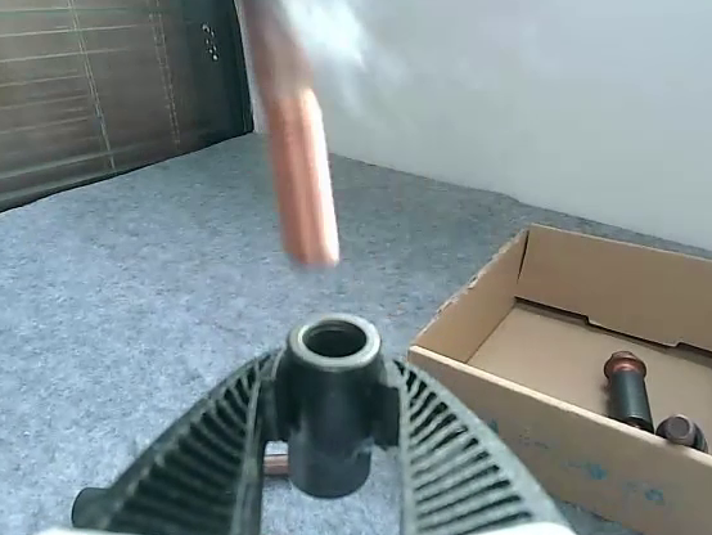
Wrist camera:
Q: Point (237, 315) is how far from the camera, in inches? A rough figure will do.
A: 16
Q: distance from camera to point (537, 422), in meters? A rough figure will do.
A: 0.24
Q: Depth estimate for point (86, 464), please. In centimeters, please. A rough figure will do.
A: 29
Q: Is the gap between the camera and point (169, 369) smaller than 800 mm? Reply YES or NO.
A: YES
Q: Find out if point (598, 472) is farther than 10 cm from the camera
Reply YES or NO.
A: YES
